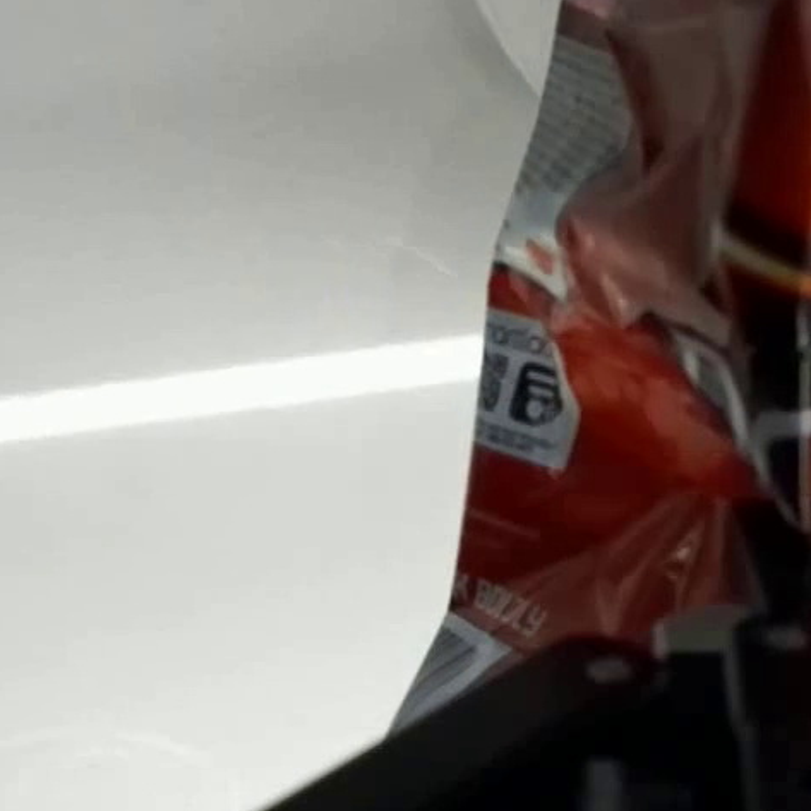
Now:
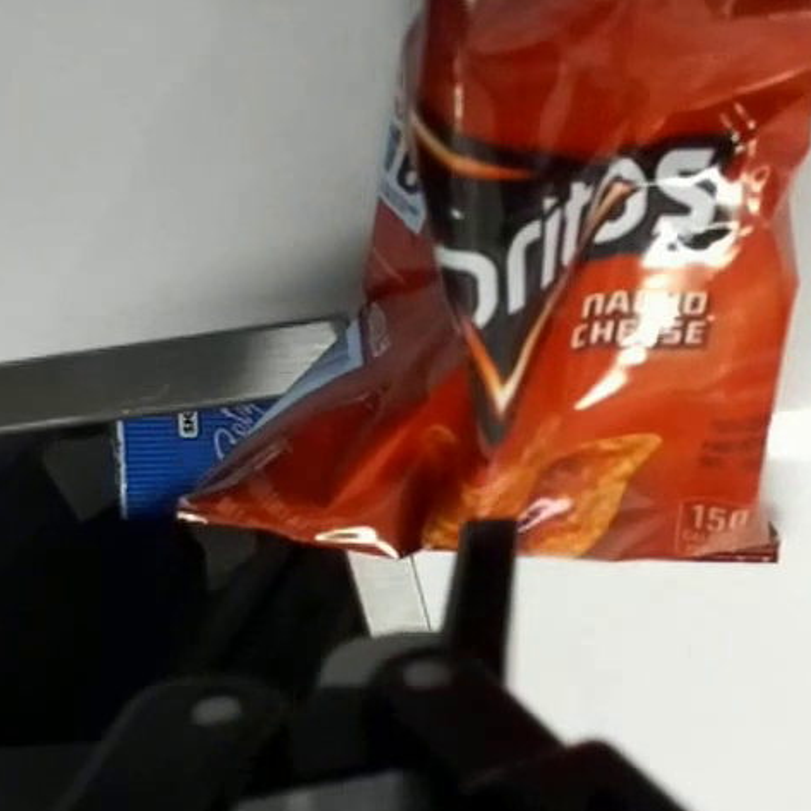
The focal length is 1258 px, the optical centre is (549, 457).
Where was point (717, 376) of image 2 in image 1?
moved
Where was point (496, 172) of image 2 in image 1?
moved
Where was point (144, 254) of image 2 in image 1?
out of view
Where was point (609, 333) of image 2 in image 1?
moved
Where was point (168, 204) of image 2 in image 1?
out of view
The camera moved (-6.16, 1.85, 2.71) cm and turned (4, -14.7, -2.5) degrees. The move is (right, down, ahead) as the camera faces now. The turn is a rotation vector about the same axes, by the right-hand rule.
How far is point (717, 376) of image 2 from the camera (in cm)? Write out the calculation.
In image 1: it moved, so can't triangulate
Depth ≈ 26.5 cm
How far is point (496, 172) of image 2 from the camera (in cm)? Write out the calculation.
In image 1: it moved, so can't triangulate
Depth ≈ 23.3 cm
